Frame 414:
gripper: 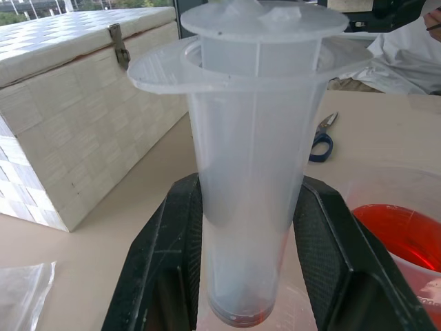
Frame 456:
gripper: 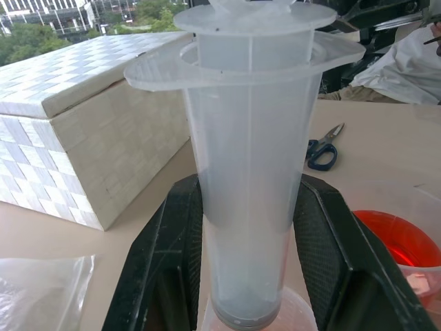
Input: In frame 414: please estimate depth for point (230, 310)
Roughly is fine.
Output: 10 cm
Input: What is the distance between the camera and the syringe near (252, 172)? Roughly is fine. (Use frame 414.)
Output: 7 cm
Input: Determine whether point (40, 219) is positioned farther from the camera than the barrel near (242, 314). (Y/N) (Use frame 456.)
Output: Y
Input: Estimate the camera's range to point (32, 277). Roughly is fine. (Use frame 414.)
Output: 25 cm
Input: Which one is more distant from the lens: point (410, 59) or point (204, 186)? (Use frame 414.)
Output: point (410, 59)
